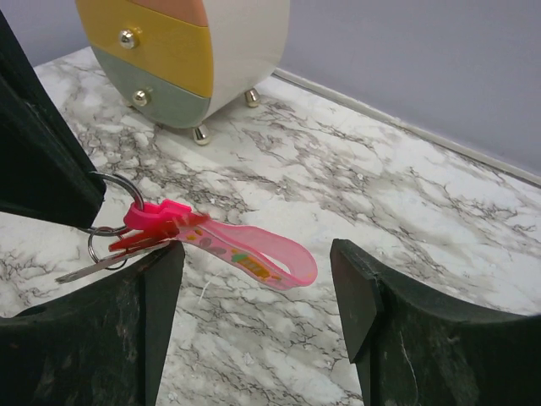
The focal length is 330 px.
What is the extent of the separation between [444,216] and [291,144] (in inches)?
9.17

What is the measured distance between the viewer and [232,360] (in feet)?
0.97

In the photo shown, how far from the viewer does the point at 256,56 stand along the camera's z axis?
44.0 cm

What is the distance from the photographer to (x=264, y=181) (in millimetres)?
445

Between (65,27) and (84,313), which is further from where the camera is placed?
(65,27)

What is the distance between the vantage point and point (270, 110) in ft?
1.82

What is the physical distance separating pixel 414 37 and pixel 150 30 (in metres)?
0.37

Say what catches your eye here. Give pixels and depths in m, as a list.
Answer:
- cabinet (177, 51): 0.370 m

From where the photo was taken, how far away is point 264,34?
0.43 metres

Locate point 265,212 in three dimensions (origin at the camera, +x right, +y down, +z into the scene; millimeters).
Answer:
(-8, 10, 410)

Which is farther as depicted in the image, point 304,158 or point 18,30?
point 18,30

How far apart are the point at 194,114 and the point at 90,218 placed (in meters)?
0.33

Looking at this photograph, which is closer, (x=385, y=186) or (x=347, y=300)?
(x=347, y=300)

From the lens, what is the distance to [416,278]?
364 mm

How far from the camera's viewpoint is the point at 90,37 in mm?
444

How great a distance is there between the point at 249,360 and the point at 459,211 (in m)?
0.33

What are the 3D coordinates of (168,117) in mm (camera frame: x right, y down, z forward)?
(-144, -120, 461)

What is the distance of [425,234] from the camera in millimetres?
406
